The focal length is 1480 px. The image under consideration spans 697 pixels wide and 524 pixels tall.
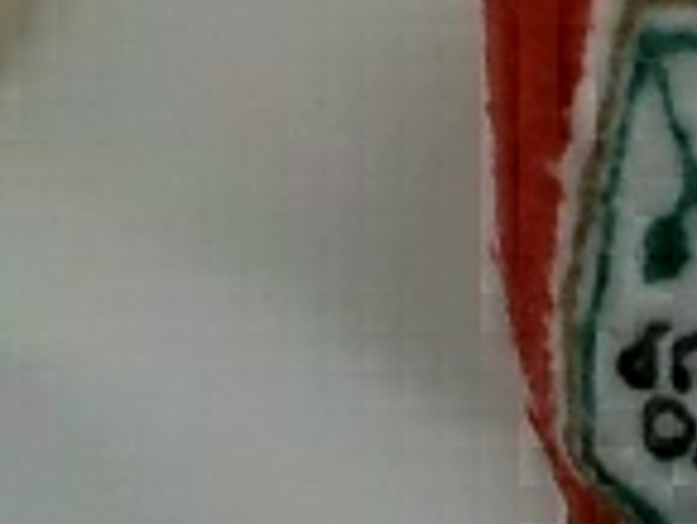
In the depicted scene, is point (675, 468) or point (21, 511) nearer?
point (675, 468)

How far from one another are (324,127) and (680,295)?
10.3 centimetres

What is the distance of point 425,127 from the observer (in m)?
0.225

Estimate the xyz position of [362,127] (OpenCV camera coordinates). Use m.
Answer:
(0.002, -0.020, 0.226)

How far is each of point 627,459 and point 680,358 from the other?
11 millimetres

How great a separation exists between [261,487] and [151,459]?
0.69 inches

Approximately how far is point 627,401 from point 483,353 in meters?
0.088

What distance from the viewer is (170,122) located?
23.1 centimetres

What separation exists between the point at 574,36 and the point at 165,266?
11.1cm

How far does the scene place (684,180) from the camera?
132 millimetres

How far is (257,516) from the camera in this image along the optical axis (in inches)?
9.04

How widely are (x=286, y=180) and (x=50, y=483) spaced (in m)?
0.059

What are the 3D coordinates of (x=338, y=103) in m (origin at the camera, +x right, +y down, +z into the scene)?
(-0.001, -0.024, 0.227)

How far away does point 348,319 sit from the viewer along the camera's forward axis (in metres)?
0.227

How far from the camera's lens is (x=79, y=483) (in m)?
0.234

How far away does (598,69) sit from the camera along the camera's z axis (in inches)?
5.24

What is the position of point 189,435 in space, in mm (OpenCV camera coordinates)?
(-24, 26, 231)

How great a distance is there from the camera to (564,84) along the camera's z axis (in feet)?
0.443

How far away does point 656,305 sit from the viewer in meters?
0.134

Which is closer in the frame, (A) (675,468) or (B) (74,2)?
(A) (675,468)

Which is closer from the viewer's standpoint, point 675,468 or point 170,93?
point 675,468
